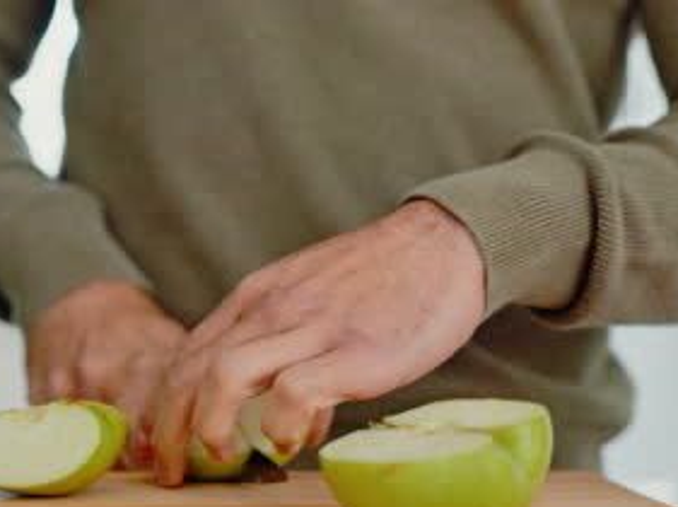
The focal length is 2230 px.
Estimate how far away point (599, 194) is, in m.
0.903
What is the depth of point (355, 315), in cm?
84.1
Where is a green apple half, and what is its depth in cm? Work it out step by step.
Position in the image: (442, 471)
Edge pixels: (334, 491), (551, 452)
Size in the image = √((551 − 334)² + (491 − 452)²) = 220 px
Real size ≈ 7.4 cm
Distance = focal length × real size ÷ size in the image = 2230 × 7.4 ÷ 220 = 75.0 cm
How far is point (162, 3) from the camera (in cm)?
106.5
